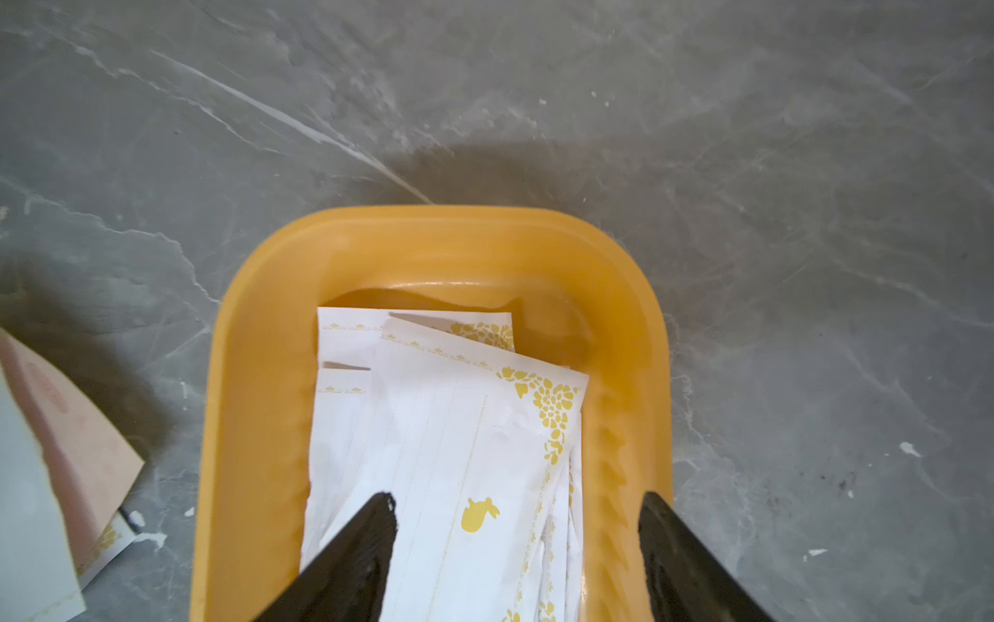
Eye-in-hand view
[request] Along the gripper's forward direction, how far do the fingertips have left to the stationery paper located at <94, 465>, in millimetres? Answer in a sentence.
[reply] The gripper's remaining advance to be level with the stationery paper located at <94, 465> is 68 millimetres.
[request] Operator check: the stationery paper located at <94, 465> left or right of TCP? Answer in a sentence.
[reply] To grasp the stationery paper located at <94, 465>, the jaws have to slide left.
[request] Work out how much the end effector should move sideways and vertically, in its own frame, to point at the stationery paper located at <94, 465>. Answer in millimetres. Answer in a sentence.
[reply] In the tool frame, pointing the fingers straight at the stationery paper located at <94, 465> calls for a shift of 221 millimetres to the left and 62 millimetres down.
